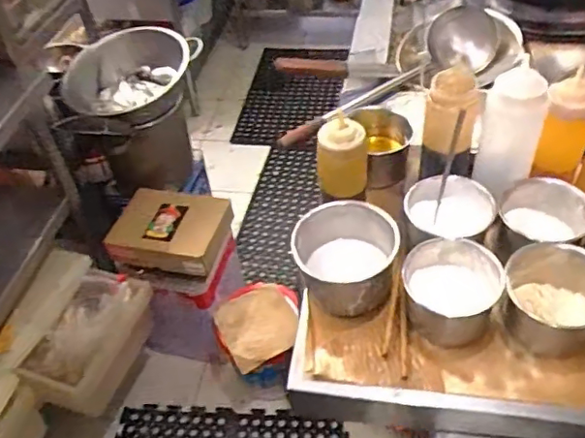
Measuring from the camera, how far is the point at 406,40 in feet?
4.059

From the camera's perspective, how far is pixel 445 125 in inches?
30.21

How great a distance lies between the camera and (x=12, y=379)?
1178 mm

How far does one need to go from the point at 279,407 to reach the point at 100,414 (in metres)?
0.495

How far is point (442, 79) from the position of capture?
762 millimetres

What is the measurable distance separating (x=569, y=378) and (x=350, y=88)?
0.674m

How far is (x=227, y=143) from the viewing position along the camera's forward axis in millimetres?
2255

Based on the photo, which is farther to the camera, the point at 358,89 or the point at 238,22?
the point at 238,22

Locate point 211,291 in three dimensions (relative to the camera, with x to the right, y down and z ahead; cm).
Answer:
(-20.0, 17.9, 139.6)

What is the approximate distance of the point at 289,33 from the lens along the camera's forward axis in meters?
2.709

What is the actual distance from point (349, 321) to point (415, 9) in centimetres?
107.0

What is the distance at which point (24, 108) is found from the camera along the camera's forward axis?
1.183 m

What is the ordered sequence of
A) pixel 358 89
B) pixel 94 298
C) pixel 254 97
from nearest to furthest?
pixel 358 89 → pixel 94 298 → pixel 254 97

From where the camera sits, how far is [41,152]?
1.257 m

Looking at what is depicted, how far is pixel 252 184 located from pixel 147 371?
0.799 metres

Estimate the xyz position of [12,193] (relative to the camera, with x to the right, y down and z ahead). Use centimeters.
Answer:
(-69.3, -6.3, 139.4)

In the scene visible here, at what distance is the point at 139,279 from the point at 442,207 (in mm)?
854

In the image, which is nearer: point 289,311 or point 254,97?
point 289,311

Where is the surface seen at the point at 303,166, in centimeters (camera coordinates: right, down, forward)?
(4.2, -20.1, 214.9)

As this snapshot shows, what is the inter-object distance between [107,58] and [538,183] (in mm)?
1147

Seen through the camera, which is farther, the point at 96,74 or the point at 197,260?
the point at 96,74

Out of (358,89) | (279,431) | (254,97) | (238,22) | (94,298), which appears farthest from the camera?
(238,22)

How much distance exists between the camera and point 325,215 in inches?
31.29
